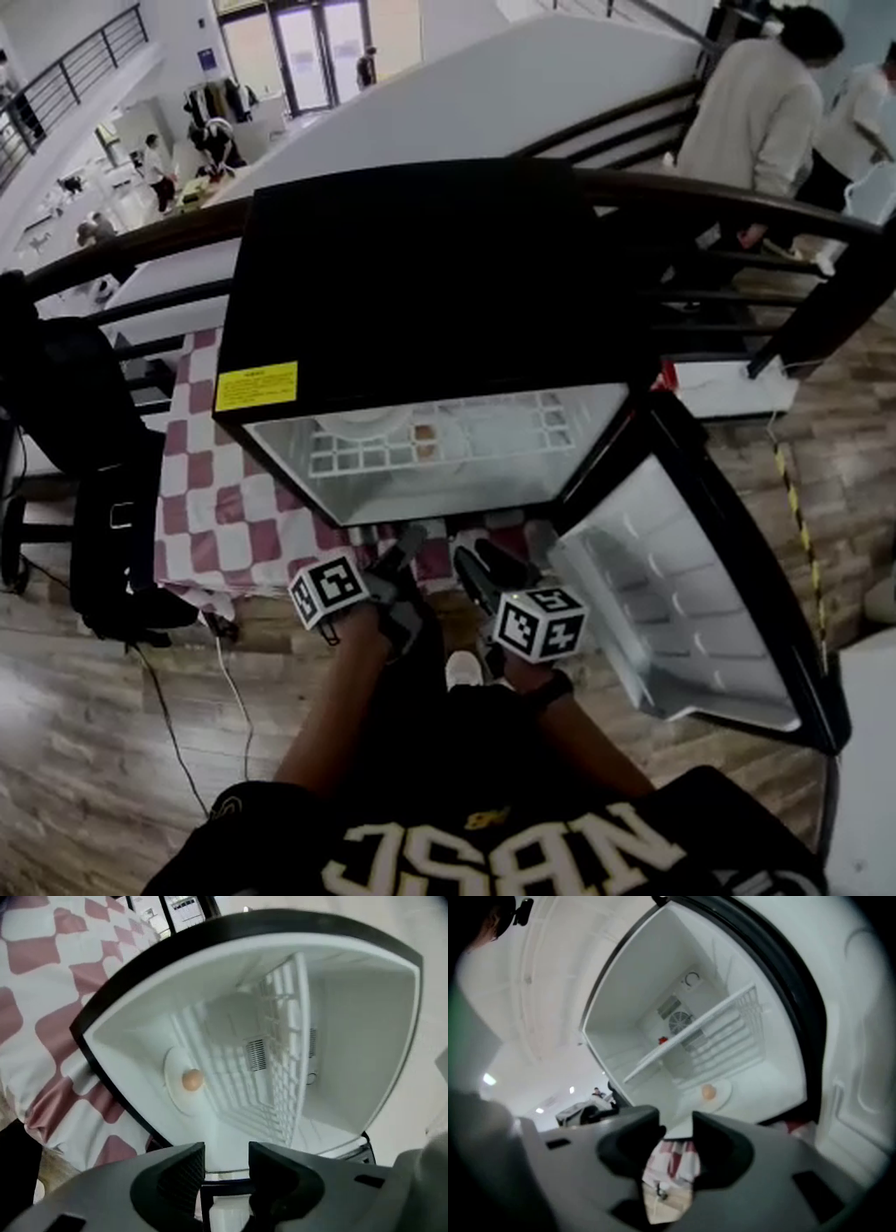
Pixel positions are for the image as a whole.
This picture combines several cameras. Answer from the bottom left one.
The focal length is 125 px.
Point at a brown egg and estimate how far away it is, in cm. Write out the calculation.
Location: (192, 1081)
Edge pixels: (192, 1069), (192, 1091)
Size in pixels = 1091 - 1069 = 22 px
True size: about 4.9 cm
Depth = focal length * true size / size in pixels = 125 * 4.9 / 22 = 27.8 cm
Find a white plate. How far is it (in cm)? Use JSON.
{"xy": [173, 1090], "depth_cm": 22.5}
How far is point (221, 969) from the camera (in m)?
0.083
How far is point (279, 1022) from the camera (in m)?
0.161
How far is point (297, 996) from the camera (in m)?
0.091
